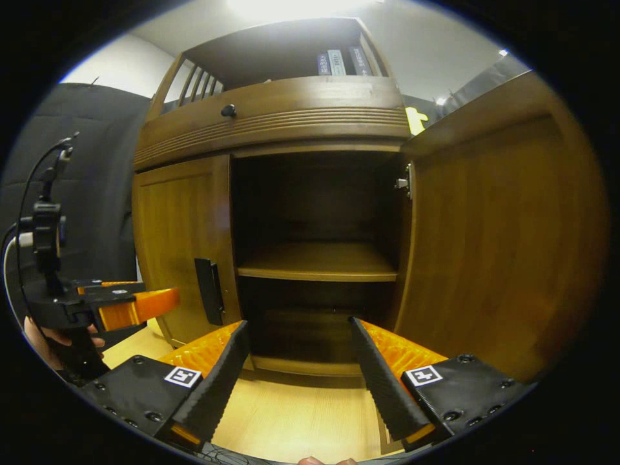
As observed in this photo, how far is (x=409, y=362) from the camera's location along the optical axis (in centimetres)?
7.8

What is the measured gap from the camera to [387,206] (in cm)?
41.0

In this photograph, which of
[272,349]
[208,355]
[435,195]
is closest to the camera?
[208,355]

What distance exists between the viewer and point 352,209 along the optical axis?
2.054 ft

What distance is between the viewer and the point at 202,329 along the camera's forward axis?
1.176ft

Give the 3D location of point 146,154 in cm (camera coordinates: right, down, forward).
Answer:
(-33.4, -18.7, 29.8)

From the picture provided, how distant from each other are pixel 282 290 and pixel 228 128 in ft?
1.975

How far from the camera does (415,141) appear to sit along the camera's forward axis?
21.5 centimetres

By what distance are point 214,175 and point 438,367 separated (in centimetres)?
35.9

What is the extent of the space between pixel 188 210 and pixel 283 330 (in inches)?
18.52

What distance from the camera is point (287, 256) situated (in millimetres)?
426

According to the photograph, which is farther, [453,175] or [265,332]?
[265,332]

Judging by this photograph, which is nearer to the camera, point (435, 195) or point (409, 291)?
point (435, 195)

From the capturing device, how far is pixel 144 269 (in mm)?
350

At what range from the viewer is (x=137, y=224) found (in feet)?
1.083

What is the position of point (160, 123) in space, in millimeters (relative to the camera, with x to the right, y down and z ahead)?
(-313, -268, 293)

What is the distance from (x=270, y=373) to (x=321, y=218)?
22.00 inches

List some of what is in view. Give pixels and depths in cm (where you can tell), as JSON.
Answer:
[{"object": "pale tabletop", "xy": [299, 414]}, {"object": "handle", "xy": [209, 290], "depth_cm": 29.7}]
